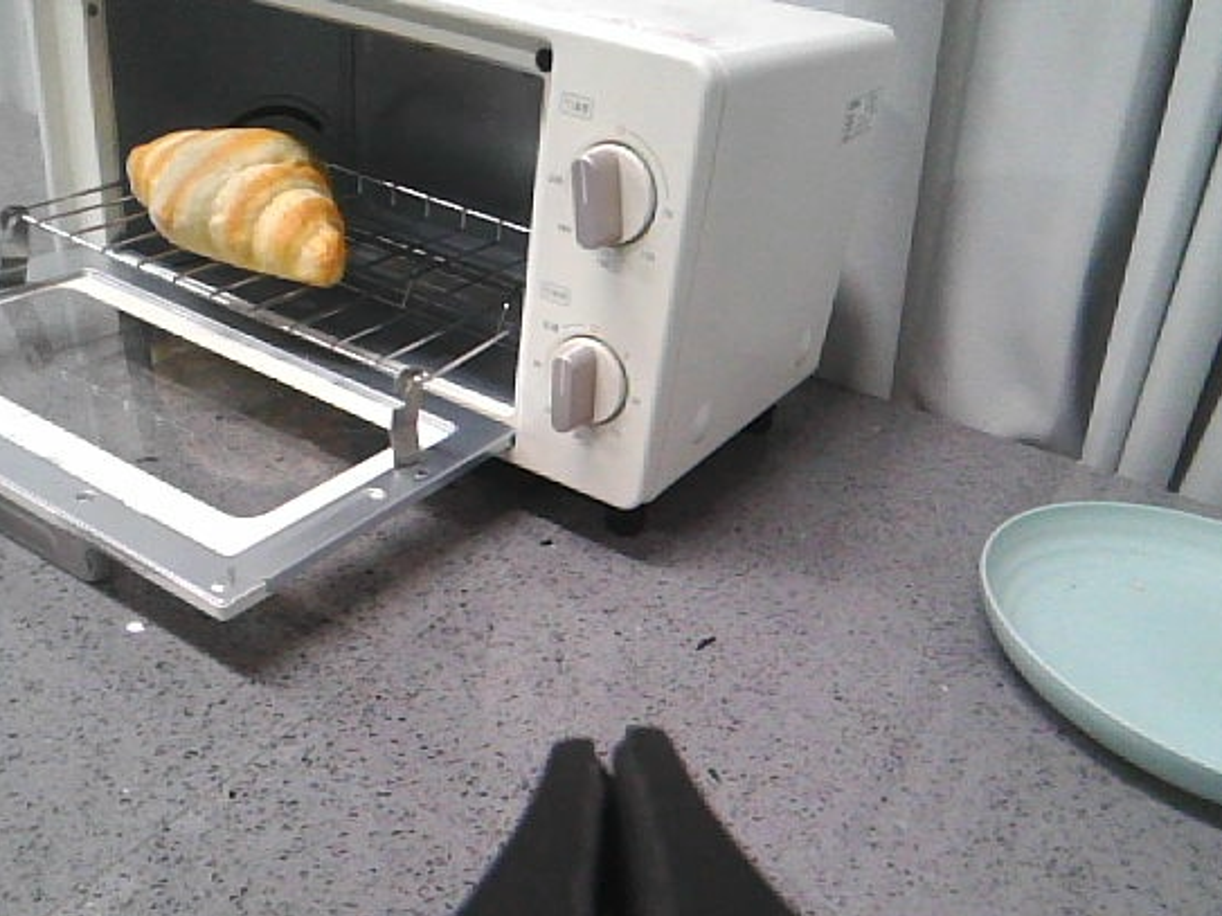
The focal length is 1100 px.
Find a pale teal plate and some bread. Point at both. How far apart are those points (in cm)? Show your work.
Pale teal plate: at (1171, 629), depth: about 47.8 cm
Bread: at (239, 196), depth: about 47.7 cm
Offset across the image: about 44.2 cm
Depth offset = 47.8 - 47.7 = 0.1 cm
Total distance = sqrt(offset across the image^2 + depth offset^2) = sqrt(44.2^2 + 0.1^2) = 44.2 cm
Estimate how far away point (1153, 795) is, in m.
0.39
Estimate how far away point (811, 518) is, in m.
0.53
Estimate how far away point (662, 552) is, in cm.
48.4
